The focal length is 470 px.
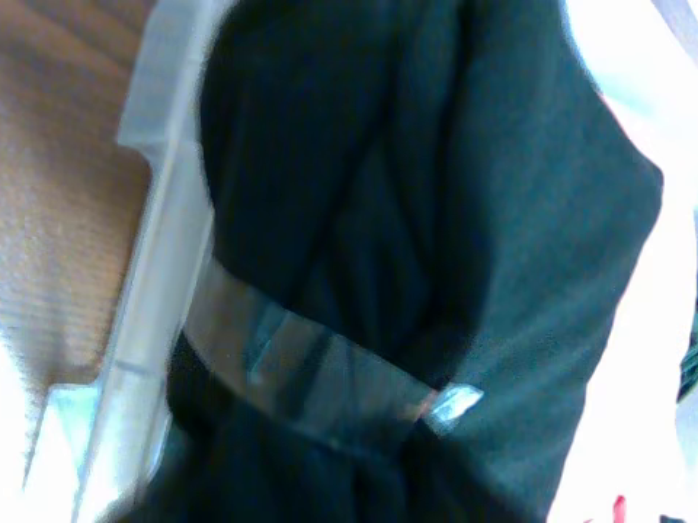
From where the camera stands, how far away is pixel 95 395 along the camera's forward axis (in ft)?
0.642

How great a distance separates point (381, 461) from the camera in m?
0.076

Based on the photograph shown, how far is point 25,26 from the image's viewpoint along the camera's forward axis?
0.162 meters

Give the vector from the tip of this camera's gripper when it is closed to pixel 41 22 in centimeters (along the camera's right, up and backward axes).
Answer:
(-10.5, 12.3, -7.0)

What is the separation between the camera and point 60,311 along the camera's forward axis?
0.182 m

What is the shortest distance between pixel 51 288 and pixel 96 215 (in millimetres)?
34

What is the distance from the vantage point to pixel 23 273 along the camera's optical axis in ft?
0.564

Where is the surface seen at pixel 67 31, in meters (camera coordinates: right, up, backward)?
(-0.108, 0.088, -0.170)

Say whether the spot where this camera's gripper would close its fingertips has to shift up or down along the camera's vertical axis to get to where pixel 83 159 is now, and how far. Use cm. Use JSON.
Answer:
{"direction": "up", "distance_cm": 7.5}

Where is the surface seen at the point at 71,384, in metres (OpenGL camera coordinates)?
(-0.117, -0.052, -0.189)

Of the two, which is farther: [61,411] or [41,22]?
[61,411]

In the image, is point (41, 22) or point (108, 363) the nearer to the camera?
point (41, 22)

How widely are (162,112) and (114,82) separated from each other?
0.022 m

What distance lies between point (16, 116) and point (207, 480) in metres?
0.166

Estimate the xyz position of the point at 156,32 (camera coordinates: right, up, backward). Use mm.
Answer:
(-81, 96, -191)

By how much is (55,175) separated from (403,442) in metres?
0.168

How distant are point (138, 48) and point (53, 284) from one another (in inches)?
4.05

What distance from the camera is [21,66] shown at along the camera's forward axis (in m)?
0.162

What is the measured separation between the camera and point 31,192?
170 mm

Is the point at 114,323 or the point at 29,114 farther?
the point at 114,323

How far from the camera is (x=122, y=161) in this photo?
190 millimetres

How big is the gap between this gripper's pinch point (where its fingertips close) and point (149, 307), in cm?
13.0

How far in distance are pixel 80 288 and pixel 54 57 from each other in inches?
3.57

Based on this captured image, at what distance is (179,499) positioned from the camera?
58mm
